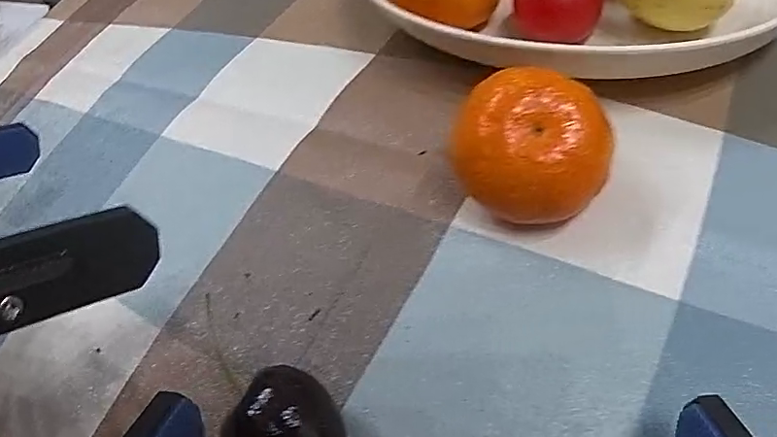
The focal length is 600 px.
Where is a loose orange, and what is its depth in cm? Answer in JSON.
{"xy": [529, 143], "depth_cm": 16.8}
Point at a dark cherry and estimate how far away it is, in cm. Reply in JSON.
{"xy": [282, 429], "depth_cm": 13.8}
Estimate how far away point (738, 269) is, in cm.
17.0
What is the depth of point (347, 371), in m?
0.18
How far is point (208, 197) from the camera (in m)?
0.23
